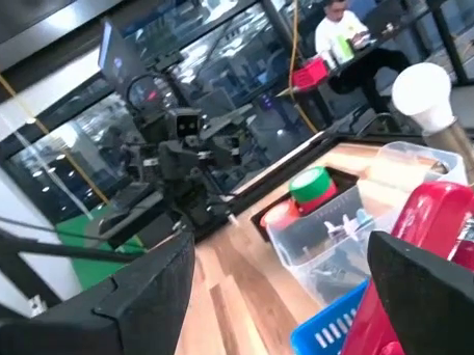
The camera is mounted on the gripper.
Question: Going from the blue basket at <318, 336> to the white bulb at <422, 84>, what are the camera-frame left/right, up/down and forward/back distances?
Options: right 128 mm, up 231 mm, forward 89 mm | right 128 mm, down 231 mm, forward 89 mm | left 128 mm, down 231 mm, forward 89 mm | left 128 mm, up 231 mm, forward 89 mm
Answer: right 128 mm, up 231 mm, forward 89 mm

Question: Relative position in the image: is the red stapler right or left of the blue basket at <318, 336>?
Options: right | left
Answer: right

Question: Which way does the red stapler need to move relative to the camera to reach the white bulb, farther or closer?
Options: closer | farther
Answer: farther

